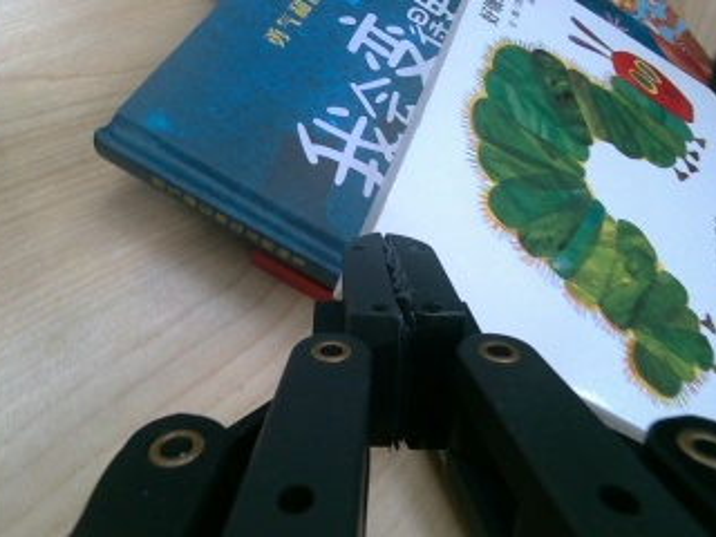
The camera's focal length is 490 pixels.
The estimated depth of the white caterpillar book at <578, 202> from the camera is 6.1 inches.
The estimated depth of the blue book at <276, 124> from the camera is 5.7 inches.
Of the spot at pixel <464, 368> and the spot at pixel <477, 269>, the more distant from the viewpoint is the spot at pixel <477, 269>.
The spot at pixel <350, 406> appears at a camera distance of 2.4 inches.
Looking through the camera, the spot at pixel <36, 271> is about 5.2 inches away.
distance from the spot at pixel <5, 370> to the blue book at <276, 124> is roughly 3.9 inches
A straight line from the spot at pixel <36, 271> to the white caterpillar book at <578, 202> would be 6.4 inches long.
